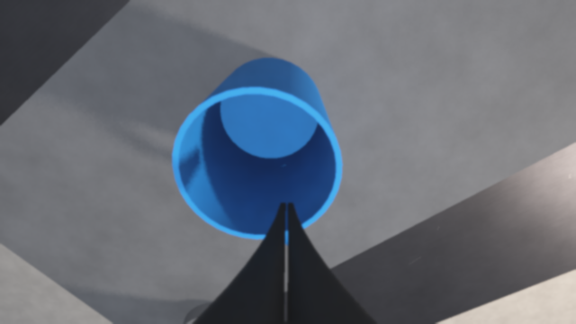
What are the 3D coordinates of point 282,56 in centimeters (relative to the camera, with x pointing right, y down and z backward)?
(-0.4, -8.1, -23.6)

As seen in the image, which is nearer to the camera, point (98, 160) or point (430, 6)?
point (430, 6)

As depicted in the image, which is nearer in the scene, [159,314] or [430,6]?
[430,6]

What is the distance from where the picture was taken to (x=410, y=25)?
0.226 m

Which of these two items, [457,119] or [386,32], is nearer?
[386,32]

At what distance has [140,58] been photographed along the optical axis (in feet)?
0.778

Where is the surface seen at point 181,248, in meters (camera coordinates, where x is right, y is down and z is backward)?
(-0.110, 0.089, -0.317)

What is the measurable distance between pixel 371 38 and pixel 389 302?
0.284 metres

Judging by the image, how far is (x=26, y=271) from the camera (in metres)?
1.236

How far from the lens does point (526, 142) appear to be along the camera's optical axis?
265 mm

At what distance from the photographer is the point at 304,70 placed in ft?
0.788

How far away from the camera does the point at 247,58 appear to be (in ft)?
0.776

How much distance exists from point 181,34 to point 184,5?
0.020 m

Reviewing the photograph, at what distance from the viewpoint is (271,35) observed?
22.9 centimetres

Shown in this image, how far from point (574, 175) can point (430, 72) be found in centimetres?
17.3

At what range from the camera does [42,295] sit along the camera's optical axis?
1.294m

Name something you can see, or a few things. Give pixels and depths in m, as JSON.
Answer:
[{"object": "mug", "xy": [258, 150], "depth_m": 0.265}]

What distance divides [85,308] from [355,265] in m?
1.469
